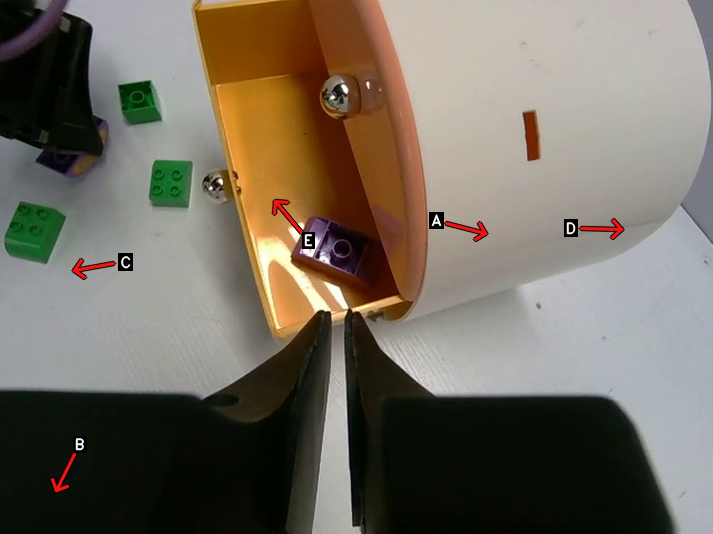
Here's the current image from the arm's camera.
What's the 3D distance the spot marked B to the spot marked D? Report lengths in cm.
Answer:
28.4
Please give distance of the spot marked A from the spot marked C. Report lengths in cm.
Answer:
36.8
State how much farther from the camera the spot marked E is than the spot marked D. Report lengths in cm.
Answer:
6.8
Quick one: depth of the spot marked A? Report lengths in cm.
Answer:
21.2
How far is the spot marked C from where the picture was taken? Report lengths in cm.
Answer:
39.3
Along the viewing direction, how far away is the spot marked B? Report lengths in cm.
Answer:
2.9
